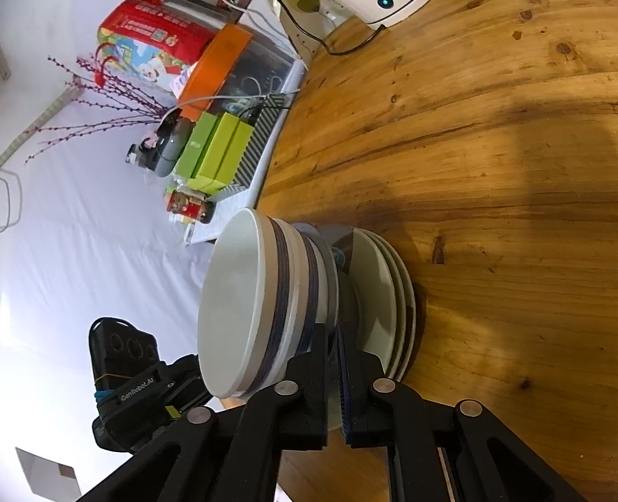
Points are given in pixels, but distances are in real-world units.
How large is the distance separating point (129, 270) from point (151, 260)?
0.355ft

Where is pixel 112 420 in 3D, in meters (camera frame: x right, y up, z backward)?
(-0.156, -0.129, -0.146)

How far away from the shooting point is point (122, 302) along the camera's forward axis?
0.97 m

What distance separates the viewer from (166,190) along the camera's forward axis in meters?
1.01

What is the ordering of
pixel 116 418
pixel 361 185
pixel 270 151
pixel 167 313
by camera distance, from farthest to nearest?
1. pixel 167 313
2. pixel 270 151
3. pixel 361 185
4. pixel 116 418

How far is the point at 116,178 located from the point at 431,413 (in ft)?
4.12

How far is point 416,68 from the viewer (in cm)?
22.2

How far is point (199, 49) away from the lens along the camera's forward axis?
50.2 cm

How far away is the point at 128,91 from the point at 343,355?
3.520ft

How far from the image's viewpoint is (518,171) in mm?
124

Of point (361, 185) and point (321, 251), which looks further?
point (361, 185)

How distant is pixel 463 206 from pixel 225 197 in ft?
2.03

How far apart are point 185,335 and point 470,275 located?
48.42 inches

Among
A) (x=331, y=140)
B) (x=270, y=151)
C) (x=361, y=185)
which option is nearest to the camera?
(x=361, y=185)

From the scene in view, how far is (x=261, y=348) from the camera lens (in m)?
0.11

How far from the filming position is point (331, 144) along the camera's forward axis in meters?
0.31

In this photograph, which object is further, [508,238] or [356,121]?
[356,121]

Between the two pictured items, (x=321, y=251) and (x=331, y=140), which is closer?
(x=321, y=251)

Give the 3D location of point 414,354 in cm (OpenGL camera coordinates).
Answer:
(6.4, -6.3, -15.3)

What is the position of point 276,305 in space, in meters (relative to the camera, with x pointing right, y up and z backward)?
(-0.014, -0.023, -0.117)

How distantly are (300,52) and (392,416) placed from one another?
612mm

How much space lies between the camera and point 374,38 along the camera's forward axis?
31.2 centimetres

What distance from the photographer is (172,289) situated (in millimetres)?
1096
